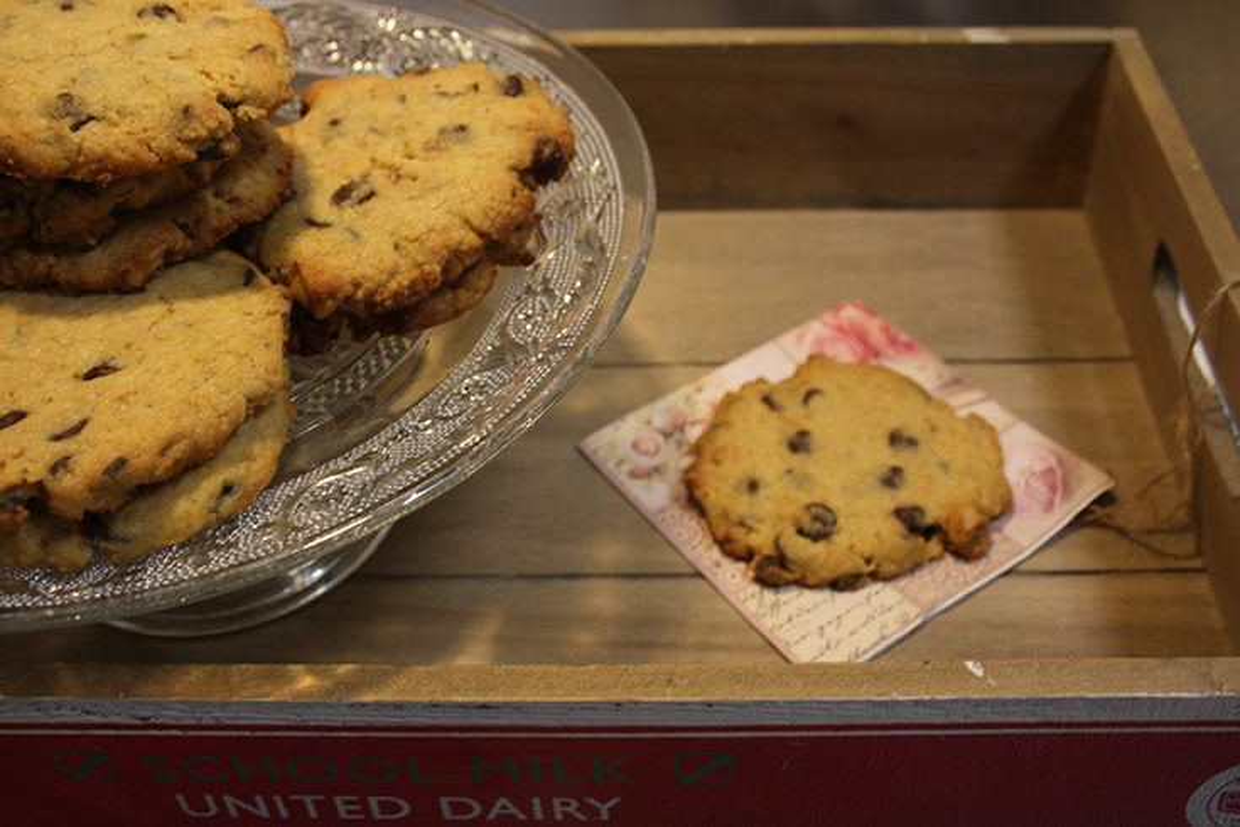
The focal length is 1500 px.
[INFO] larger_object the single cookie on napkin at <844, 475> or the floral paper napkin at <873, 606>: The floral paper napkin.
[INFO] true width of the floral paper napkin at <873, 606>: 0.119 meters.
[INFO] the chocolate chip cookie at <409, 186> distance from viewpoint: 0.439 meters.
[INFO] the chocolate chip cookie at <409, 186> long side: 0.098 meters.
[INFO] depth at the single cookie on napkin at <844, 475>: 0.489 meters.
